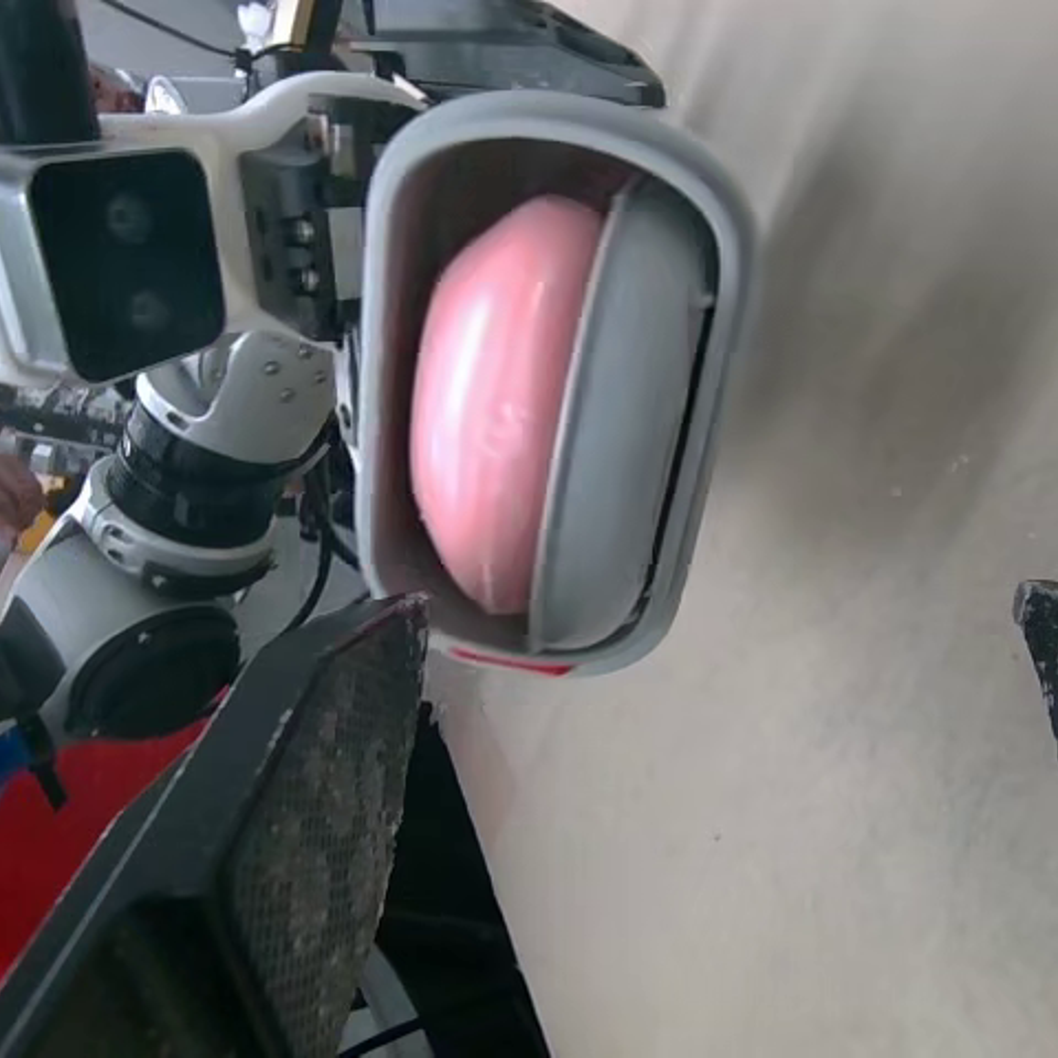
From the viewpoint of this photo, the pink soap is 8.9 cm away.
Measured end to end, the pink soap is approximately 4.3 cm.
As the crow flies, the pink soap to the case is 1.9 cm.
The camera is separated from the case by 8.9 cm.
